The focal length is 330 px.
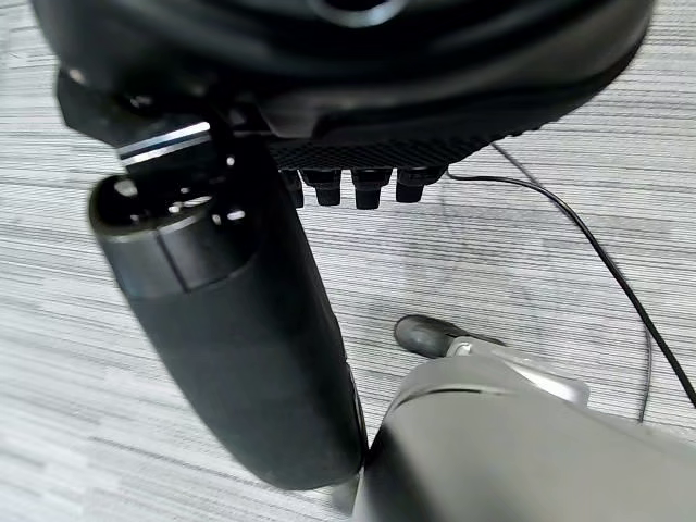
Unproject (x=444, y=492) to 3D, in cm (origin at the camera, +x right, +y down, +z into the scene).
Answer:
(2.3, 5.2, 7.7)

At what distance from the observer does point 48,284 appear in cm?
80.0

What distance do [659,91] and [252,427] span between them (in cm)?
79.9

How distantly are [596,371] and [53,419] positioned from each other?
3.754 feet

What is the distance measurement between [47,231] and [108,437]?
0.525 m

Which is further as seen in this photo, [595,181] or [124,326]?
[124,326]

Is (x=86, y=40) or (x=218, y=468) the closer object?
(x=86, y=40)

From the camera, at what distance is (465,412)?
0.339 ft

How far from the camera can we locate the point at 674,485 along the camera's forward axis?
0.061 meters

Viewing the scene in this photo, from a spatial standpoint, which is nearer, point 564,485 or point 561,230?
point 564,485

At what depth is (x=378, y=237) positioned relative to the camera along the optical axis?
63.3 cm

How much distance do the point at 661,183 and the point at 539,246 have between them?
0.215 m

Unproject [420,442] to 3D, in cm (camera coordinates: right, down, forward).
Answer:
(2.1, 5.0, 9.5)

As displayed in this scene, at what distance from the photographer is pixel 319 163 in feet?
0.265

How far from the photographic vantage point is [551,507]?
0.072 metres

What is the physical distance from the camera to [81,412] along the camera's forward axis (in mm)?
749

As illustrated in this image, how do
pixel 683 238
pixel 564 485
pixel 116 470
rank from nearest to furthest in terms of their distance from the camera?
pixel 564 485 → pixel 683 238 → pixel 116 470

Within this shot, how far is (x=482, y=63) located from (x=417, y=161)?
0.102ft

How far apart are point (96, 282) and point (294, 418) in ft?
2.948

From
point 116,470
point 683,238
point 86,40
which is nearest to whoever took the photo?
point 86,40

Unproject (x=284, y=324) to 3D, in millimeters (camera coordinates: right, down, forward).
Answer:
(-12, 10, 63)

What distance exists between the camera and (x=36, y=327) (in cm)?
79.9

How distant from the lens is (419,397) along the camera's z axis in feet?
0.391
